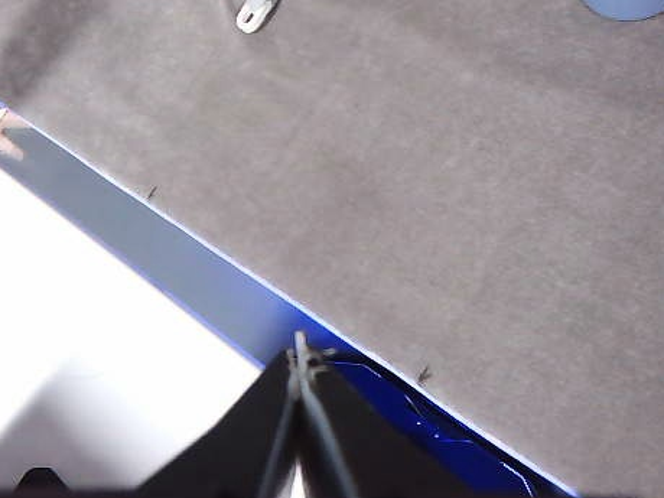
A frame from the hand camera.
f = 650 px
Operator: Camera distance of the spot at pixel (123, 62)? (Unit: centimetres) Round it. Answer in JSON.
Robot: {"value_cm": 46}
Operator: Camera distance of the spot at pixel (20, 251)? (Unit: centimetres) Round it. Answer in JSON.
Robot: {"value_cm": 45}
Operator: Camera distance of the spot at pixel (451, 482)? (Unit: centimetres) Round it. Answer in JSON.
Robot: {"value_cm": 8}
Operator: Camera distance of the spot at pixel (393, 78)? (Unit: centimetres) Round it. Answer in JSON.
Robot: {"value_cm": 38}
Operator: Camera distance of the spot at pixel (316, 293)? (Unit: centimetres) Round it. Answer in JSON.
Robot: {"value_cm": 37}
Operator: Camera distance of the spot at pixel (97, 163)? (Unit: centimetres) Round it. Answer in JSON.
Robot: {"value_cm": 44}
